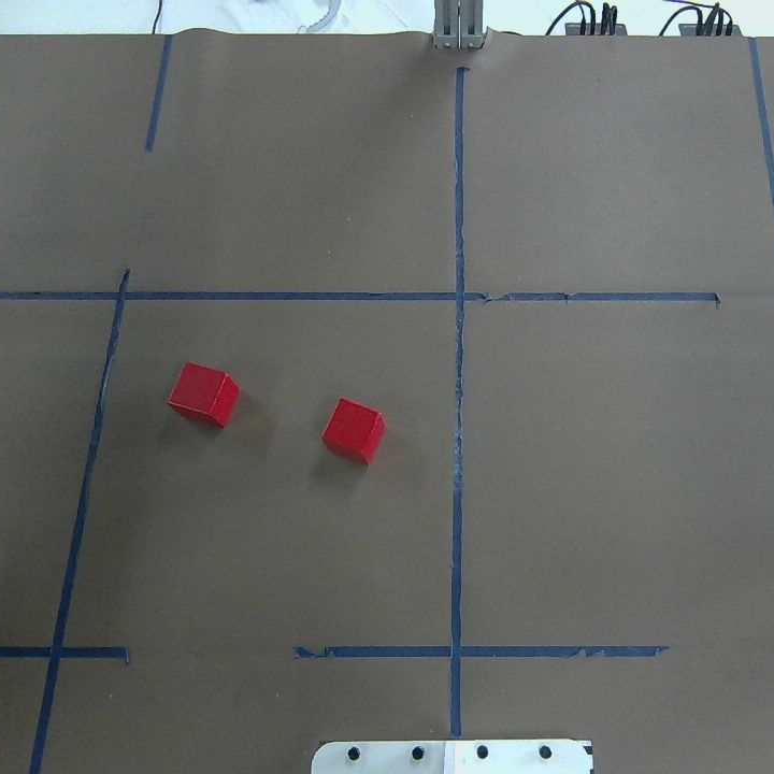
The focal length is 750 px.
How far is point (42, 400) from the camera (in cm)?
85.1
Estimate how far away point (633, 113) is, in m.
0.99
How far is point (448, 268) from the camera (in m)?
0.91
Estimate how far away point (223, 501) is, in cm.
81.0
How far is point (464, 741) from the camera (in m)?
0.72
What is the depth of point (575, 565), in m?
0.79
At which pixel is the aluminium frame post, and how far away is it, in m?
(457, 24), 0.992 m
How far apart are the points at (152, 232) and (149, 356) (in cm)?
16.9
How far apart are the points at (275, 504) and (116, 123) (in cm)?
56.3
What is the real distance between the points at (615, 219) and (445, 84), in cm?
30.2
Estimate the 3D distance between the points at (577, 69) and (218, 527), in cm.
74.7
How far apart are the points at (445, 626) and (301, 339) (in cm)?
36.4
